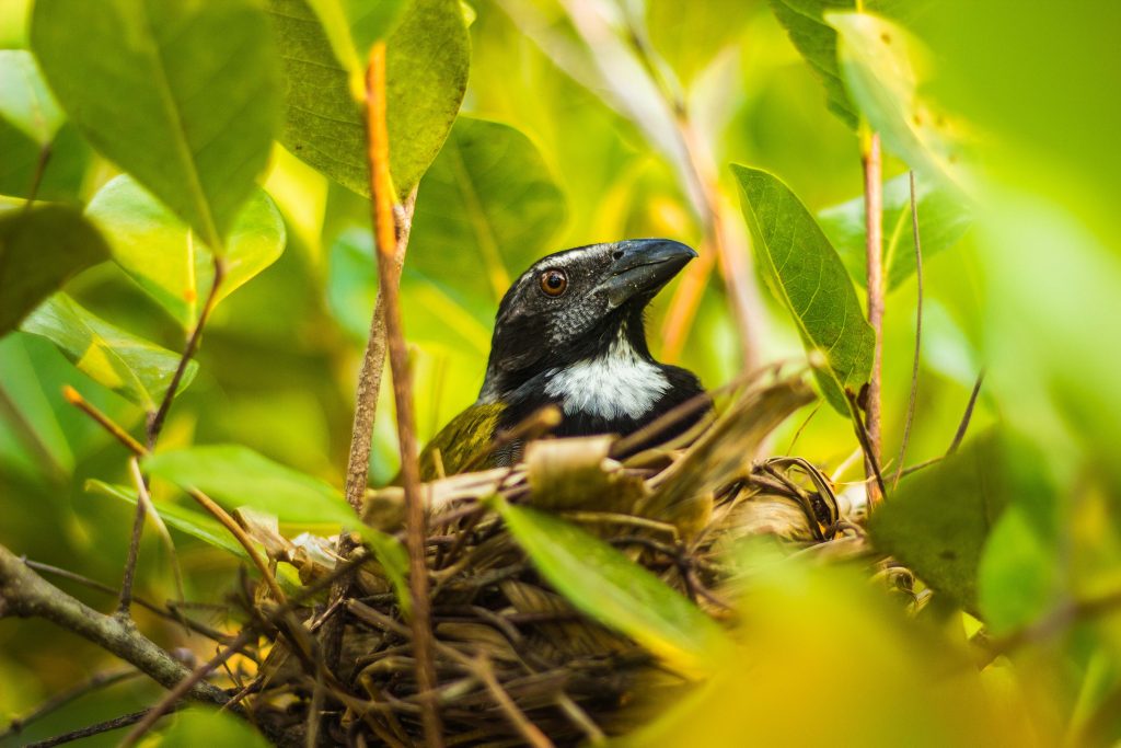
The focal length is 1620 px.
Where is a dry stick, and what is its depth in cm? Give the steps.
Location: (875, 300)
Opposite edges: (871, 133), (875, 503)
Size in the image = √((875 - 871)² + (503 - 133)²) = 370 px
Real size ≈ 7.9 cm
Distance from the camera = focal length · real size / size in the image = 1620 · 7.9 / 370 = 34.6 cm
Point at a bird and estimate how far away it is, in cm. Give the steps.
Location: (573, 356)
Opposite edges: (425, 479), (694, 250)
Size in the image = √((694 - 425)² + (479 - 250)²) = 353 px
Real size ≈ 9.6 cm
Distance from the camera = focal length · real size / size in the image = 1620 · 9.6 / 353 = 44.1 cm
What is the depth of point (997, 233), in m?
0.221
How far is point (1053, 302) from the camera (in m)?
0.218
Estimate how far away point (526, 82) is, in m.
0.521
